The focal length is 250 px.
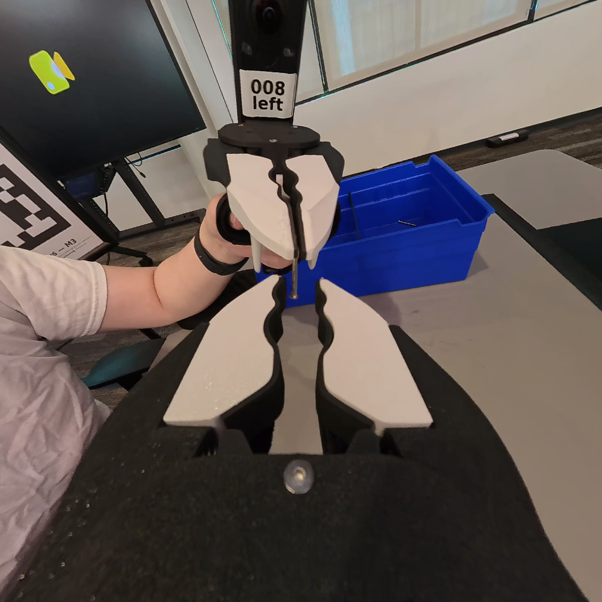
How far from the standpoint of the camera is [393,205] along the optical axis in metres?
0.46

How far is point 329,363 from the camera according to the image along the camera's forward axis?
3.07 inches

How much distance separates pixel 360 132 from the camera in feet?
7.80

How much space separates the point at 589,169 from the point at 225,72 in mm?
2689

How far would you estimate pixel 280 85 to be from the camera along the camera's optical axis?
178 mm

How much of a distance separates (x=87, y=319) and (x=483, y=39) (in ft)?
10.18

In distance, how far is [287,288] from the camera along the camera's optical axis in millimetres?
367

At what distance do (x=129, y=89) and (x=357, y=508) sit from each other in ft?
5.86

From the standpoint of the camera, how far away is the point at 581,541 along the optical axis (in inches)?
6.43

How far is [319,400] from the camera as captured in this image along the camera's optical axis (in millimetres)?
72

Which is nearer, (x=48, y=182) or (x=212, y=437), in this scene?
(x=212, y=437)

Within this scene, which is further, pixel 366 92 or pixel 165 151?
pixel 165 151

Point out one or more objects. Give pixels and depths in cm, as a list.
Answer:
- thin dark metal screw [294,277]: 13.4 cm

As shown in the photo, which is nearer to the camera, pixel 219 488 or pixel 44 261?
pixel 219 488

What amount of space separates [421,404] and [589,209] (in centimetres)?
52.0

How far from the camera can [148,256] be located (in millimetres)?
2626

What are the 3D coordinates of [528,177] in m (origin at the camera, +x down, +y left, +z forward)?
(-0.231, -0.425, 0.472)

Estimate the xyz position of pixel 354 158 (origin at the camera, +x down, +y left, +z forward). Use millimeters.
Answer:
(-1429, -538, 2526)
